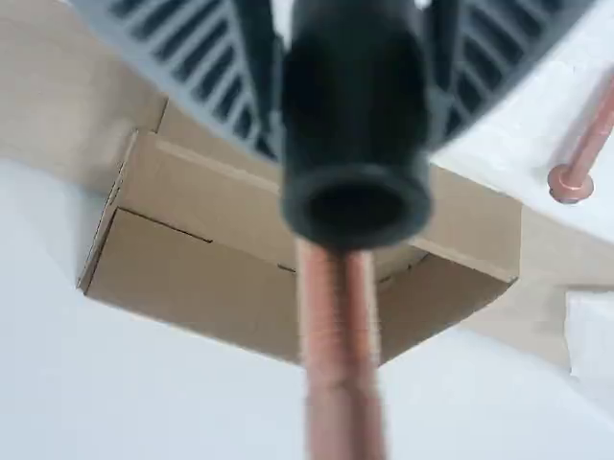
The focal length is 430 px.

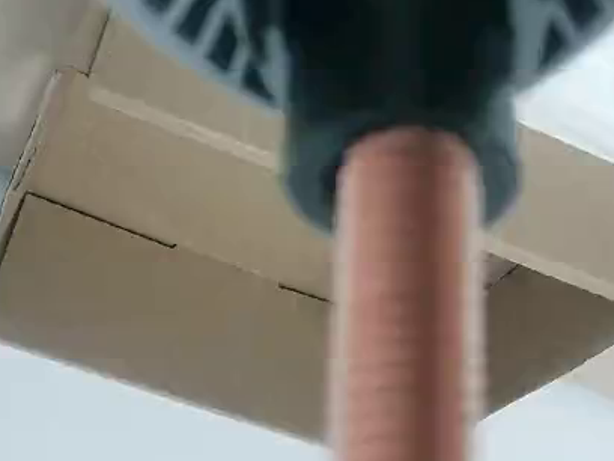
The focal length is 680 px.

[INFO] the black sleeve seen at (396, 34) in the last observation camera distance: 3.8 inches
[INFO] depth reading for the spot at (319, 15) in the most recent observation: 4.0 inches
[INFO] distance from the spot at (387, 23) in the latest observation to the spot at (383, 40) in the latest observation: 0.1 inches
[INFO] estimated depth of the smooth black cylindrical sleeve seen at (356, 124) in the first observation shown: 3.7 inches
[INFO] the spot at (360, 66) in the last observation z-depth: 3.8 inches
